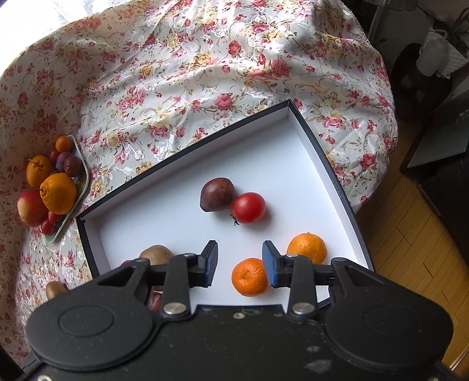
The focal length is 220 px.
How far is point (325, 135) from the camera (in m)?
0.249
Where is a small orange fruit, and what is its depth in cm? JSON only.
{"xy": [308, 245], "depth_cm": 20.2}
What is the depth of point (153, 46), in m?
0.318
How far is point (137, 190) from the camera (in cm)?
26.2
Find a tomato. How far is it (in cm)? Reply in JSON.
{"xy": [248, 208], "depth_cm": 22.2}
